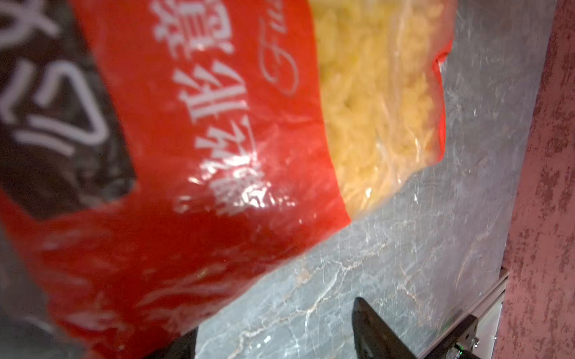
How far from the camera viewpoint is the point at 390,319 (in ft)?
0.725

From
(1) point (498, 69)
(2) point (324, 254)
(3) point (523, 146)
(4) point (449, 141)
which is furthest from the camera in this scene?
(3) point (523, 146)

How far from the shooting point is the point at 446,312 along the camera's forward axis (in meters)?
0.316

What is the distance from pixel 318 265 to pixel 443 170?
180 mm

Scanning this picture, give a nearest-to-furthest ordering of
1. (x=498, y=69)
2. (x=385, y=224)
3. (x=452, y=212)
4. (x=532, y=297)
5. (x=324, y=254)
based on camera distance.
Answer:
(x=324, y=254) < (x=385, y=224) < (x=452, y=212) < (x=498, y=69) < (x=532, y=297)

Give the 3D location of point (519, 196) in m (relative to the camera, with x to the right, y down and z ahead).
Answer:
(0.479, 0.033, 0.491)

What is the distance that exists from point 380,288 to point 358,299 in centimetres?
12.9

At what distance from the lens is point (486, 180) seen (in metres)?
0.329

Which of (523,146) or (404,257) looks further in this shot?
(523,146)

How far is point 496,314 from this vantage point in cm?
48.7

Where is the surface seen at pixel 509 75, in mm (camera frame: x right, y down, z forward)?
(297, -131, 321)

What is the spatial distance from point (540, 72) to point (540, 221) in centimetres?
26.2

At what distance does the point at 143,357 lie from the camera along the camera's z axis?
62 mm

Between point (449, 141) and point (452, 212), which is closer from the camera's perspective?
point (449, 141)

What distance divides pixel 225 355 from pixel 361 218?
12.0 centimetres

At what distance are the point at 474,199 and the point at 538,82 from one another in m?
0.274

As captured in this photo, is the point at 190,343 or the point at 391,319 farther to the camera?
the point at 391,319

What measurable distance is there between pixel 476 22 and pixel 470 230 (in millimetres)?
238

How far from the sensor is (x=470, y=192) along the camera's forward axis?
301mm

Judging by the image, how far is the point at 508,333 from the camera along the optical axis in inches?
20.10

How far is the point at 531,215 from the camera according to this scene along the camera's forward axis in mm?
478

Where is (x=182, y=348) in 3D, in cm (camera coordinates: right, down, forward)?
(-3.7, 5.5, 7.5)

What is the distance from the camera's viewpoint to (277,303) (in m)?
0.132
